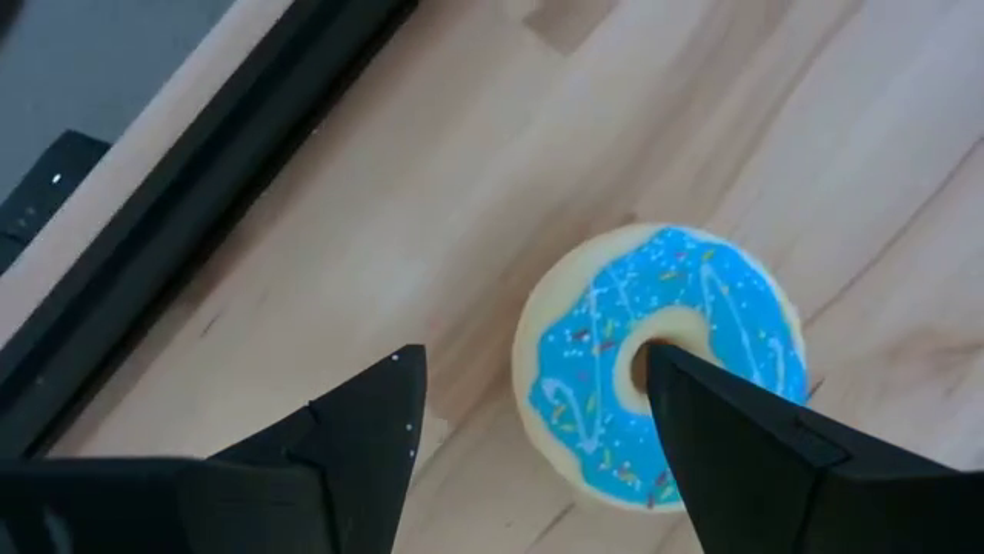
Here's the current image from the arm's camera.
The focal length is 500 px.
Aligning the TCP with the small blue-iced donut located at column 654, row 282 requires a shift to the right.
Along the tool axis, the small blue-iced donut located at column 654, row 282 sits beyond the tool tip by 2.5 centimetres.
